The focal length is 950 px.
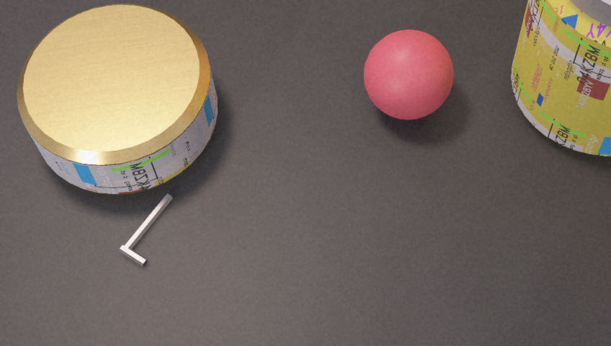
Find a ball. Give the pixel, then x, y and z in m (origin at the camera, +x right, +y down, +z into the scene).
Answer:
(408, 74), at (0.044, -0.042, 0.403)

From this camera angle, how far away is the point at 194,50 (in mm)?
416

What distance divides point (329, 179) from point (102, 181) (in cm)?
9.9

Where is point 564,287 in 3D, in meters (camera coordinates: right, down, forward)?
(0.107, 0.047, 0.392)

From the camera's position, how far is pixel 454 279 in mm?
396

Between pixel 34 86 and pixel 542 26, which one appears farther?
pixel 34 86

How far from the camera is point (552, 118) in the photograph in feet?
1.337

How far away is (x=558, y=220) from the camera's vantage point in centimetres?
40.7

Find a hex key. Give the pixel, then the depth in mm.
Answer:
(141, 231), 410 mm

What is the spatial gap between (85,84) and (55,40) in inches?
1.14

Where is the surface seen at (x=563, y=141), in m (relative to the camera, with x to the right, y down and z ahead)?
(0.113, -0.014, 0.415)

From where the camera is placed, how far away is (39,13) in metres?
0.475

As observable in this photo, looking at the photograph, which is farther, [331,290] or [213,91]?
[213,91]

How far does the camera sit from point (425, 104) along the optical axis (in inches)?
16.15

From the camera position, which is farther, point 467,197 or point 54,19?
point 54,19

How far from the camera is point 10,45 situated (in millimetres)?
466

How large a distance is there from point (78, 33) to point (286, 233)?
0.423 ft

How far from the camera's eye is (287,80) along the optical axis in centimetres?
44.9

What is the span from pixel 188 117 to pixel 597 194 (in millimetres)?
180
